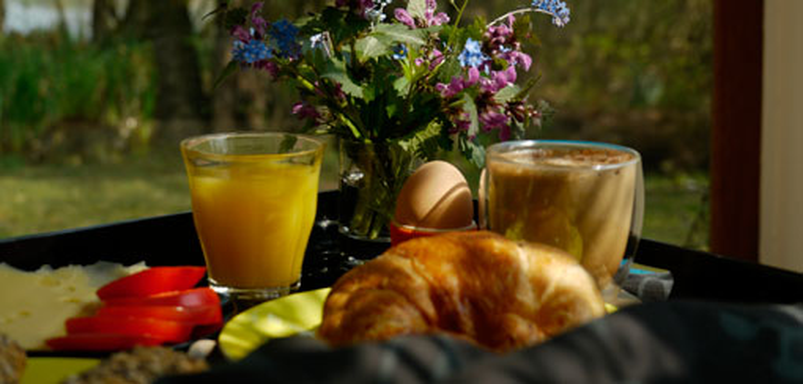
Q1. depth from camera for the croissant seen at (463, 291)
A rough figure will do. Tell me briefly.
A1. Somewhere near 25 inches.

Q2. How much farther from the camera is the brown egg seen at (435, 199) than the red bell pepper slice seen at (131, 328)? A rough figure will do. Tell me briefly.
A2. 4 inches farther.

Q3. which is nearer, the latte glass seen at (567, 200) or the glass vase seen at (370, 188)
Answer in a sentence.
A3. The closer one is the latte glass.

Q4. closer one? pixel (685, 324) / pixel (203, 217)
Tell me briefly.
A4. Pixel (685, 324), by the look of it.

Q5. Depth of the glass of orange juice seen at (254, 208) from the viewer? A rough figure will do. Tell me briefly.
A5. Around 29 inches.

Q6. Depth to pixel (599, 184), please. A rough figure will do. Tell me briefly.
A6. Depth: 27 inches.

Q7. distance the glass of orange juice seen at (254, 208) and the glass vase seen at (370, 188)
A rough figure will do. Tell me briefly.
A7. Approximately 4 inches.

